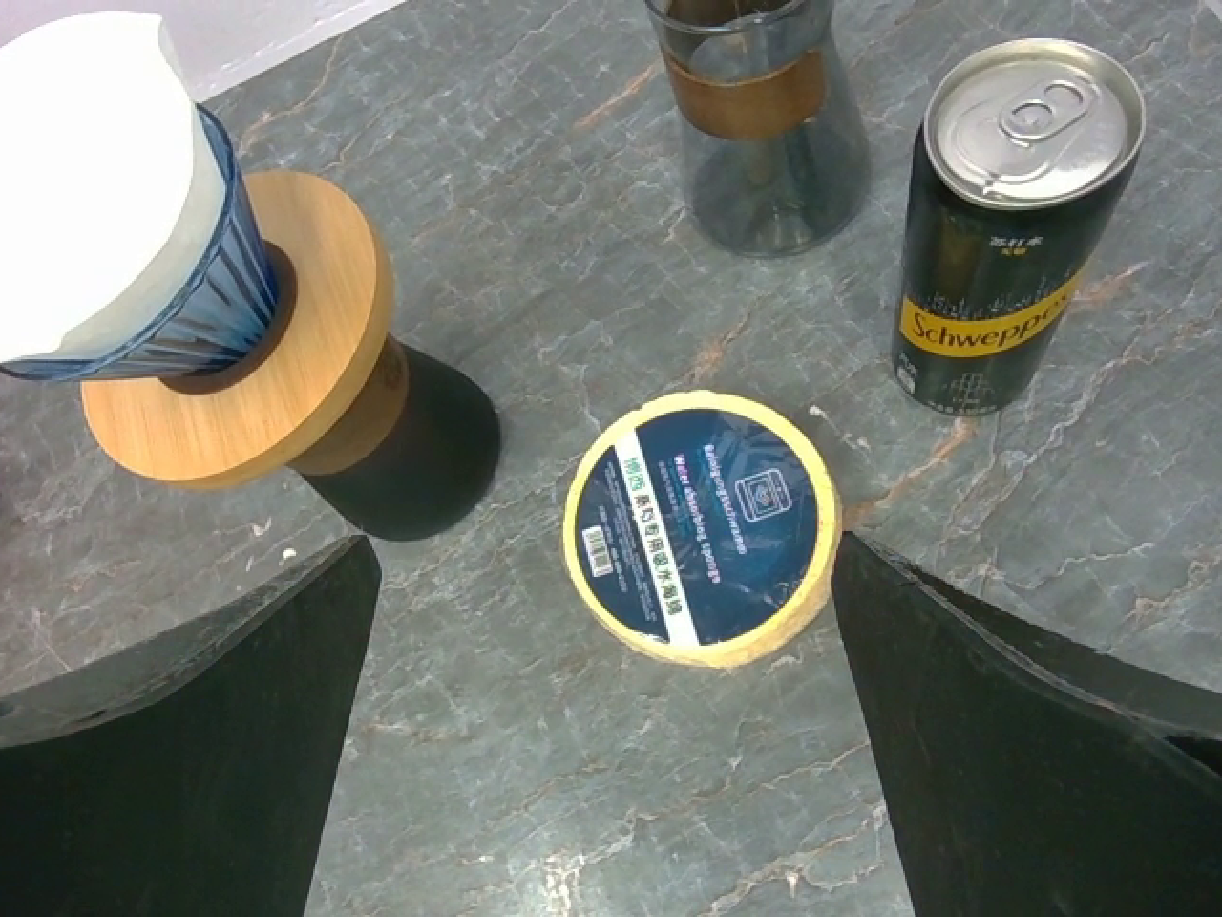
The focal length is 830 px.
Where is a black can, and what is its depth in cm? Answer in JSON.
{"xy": [1030, 134], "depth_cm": 21.4}
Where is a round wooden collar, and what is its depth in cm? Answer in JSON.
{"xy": [203, 434], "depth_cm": 26.5}
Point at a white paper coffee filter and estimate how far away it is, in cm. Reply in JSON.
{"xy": [52, 199], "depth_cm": 20.9}
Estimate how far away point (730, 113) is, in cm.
31.9
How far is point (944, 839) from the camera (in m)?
0.10
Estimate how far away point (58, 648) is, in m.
0.44
